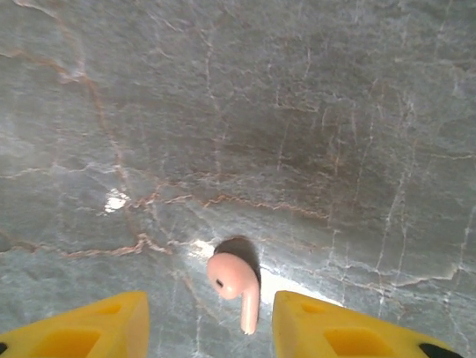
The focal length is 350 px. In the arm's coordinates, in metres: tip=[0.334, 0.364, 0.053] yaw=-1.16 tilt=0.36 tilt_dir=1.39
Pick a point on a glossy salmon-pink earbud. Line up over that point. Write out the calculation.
Glossy salmon-pink earbud: pixel (232, 276)
Going straight down, the gripper lands at: (233, 261)
Error right in the picture ≈ 0.000 m
Error up in the picture ≈ -0.004 m
Picture right, in the arm's axes = (cos(yaw), sin(yaw)) = (cos(-1.16), sin(-1.16)) = (0.399, -0.917)
Picture up, in the arm's axes = (-sin(yaw), cos(yaw)) = (0.917, 0.399)
Move = error right × picture right + error up × picture up = 0.000 × (0.399, -0.917) + (-0.004) × (0.917, 0.399) = (-0.004, -0.002) m
New position = tip + move = (0.334, 0.364) + (-0.004, -0.002) = (0.330, 0.362) m
Distance to move = √((-0.004)² + (-0.002)²) = 0.004 m
Lined up already (within 0.02 m)? 0.004 < 0.02, so yes
